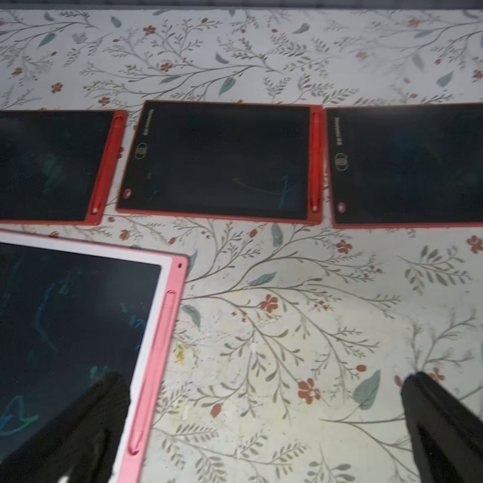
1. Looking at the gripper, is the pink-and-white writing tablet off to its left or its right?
left
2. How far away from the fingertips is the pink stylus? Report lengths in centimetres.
19.3
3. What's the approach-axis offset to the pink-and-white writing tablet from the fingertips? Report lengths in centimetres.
13.4
